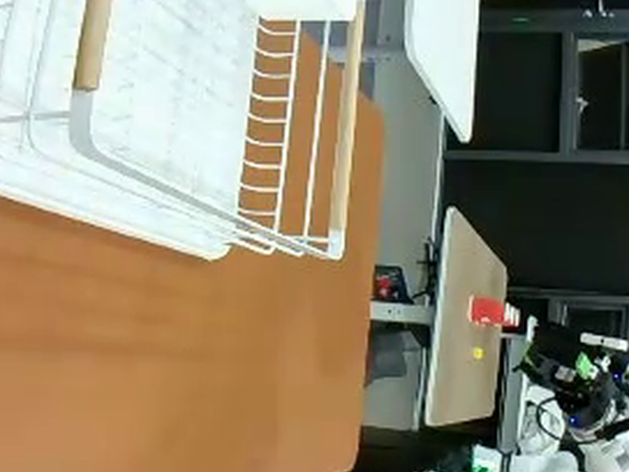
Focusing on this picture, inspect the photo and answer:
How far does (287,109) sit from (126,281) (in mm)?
336

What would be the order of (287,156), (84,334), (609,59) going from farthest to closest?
(609,59) → (287,156) → (84,334)

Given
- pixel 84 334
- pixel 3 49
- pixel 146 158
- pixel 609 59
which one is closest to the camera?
pixel 3 49

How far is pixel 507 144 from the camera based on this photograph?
348.0cm

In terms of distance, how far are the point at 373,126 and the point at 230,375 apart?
0.597m

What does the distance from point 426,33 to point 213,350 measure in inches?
37.70

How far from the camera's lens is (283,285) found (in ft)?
3.336

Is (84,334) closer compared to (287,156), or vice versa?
(84,334)

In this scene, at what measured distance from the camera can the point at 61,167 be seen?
57.7cm

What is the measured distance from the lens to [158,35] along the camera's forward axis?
72.3 cm

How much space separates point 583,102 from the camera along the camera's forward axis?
3397mm

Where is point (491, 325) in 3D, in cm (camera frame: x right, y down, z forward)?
(48.8, 24.3, 227.0)

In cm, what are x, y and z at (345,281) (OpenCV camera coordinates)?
(4.6, 6.6, 123.6)

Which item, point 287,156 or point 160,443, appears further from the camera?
point 287,156

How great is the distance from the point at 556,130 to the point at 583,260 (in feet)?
1.836

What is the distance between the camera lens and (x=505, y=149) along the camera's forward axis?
11.424 ft

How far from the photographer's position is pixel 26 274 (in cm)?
56.6

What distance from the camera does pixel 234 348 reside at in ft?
2.924

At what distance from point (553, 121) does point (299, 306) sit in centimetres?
264.5

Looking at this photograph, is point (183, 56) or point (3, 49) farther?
point (183, 56)

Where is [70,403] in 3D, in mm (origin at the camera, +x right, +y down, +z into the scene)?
(-187, 127, 615)

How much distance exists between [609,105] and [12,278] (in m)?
3.214

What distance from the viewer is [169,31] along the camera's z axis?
739 millimetres
